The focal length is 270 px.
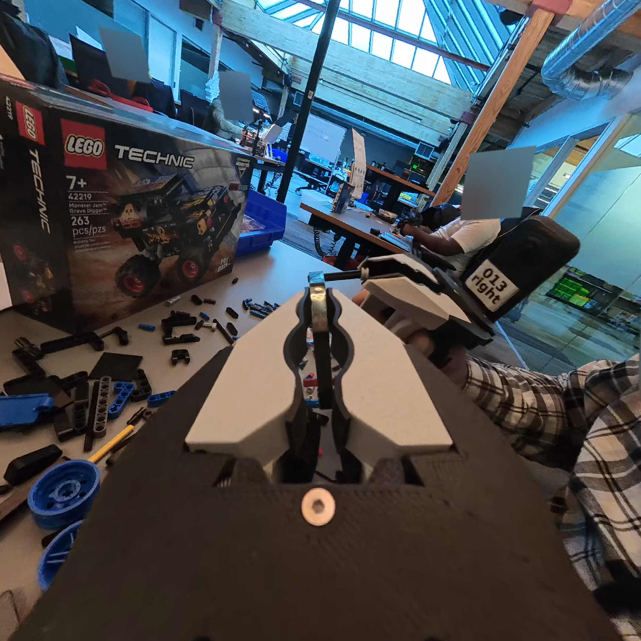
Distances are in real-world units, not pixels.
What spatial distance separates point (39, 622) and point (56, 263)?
0.897 ft

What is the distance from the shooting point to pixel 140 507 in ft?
0.172

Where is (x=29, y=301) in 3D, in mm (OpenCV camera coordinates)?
(-272, -17, 252)

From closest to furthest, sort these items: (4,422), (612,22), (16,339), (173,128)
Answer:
1. (4,422)
2. (16,339)
3. (173,128)
4. (612,22)

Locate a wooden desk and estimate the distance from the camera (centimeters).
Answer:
(350,222), 173.5 centimeters

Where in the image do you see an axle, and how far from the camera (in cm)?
[341, 276], 16.5 cm

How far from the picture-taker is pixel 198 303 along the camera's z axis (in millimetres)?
371

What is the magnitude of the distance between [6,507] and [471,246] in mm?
1977

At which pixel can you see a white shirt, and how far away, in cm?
(468, 236), 166.4 cm

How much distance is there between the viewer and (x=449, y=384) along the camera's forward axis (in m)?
0.079

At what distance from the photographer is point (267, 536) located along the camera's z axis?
1.79 inches

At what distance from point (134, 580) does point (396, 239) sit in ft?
6.141

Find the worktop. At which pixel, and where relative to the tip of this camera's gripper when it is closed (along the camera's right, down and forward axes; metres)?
[284, 267], offset (-0.079, -0.102, 0.442)

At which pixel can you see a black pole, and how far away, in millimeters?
[307, 104], 1331 millimeters

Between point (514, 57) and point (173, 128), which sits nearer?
point (173, 128)

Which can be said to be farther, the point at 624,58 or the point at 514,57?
the point at 624,58

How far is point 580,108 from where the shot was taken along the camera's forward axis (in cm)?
385.4

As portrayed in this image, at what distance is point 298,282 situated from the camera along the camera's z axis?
556 mm

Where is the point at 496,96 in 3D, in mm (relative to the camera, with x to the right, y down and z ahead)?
(1976, -2510, 3011)

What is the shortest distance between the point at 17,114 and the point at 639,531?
0.522 m

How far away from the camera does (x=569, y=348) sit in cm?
318.3

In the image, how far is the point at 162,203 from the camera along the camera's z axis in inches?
11.09

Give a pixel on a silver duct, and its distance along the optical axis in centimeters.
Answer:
[589,45], 249.0 centimeters
